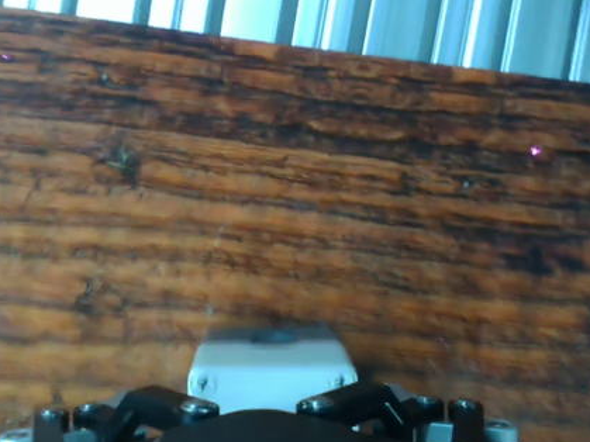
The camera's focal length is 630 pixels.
- Could you check if the spot at [151, 33] is closer to the camera than 50cm?
- Yes
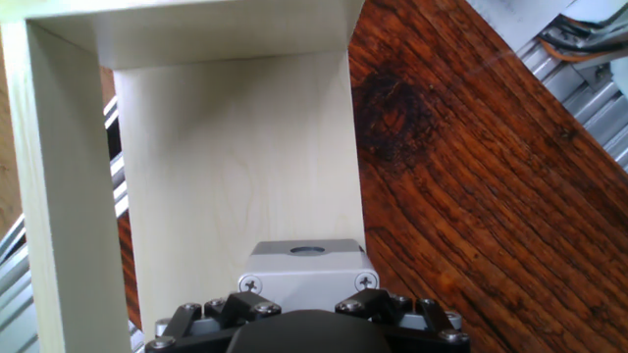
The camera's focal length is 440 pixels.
- Could you check if the spot at [590, 312] is closer to the camera than 38cm?
- No
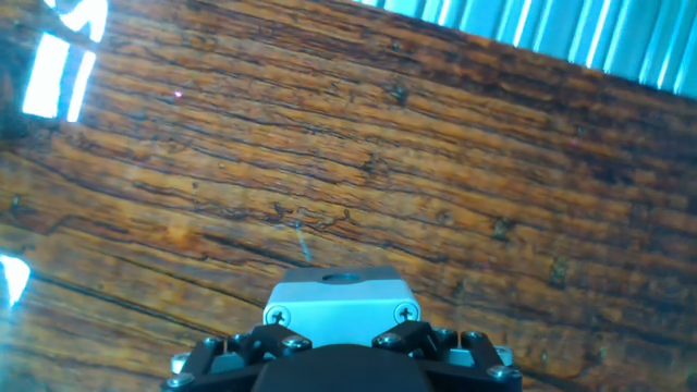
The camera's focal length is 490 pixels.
- Could you check if the spot at [412, 203] is closer to the camera than 30cm?
- No
